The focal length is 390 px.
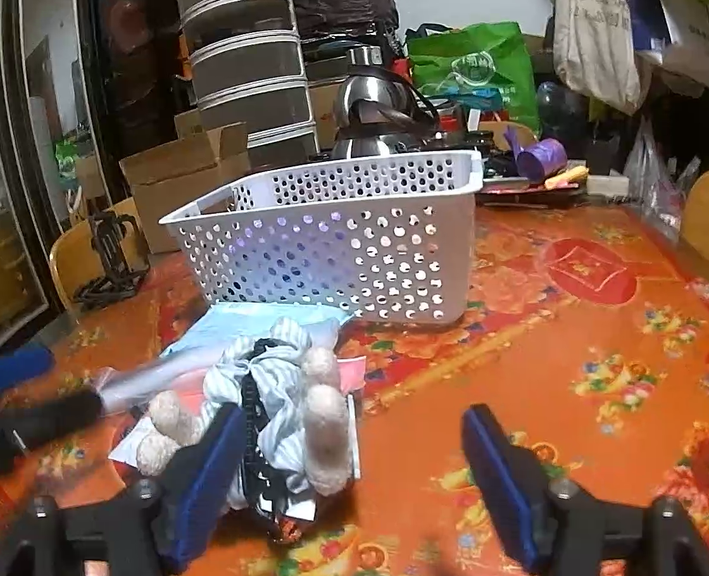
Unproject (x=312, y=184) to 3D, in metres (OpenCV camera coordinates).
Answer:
(-0.054, -0.134, 0.489)

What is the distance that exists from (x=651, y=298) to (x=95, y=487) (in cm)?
51.8

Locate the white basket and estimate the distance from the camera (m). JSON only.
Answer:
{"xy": [345, 245], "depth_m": 0.296}

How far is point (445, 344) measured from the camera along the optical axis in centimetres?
30.7

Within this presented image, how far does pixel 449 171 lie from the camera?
427 mm

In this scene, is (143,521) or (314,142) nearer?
(143,521)

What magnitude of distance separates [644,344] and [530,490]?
274 mm

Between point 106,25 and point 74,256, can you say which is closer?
point 74,256

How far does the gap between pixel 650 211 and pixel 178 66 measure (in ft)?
4.774

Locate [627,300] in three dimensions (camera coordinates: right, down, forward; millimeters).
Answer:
(267, 9, 313)

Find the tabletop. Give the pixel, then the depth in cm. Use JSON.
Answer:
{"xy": [580, 378], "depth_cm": 24.1}

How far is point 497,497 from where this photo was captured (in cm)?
7.7

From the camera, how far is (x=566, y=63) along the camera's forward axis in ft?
2.209

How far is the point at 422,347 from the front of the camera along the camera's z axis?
31.0cm

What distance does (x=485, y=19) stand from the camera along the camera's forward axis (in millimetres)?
1133

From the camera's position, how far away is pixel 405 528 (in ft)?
0.566

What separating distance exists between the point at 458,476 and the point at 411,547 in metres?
0.051

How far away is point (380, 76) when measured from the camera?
504 millimetres

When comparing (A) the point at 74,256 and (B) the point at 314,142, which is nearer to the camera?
(A) the point at 74,256
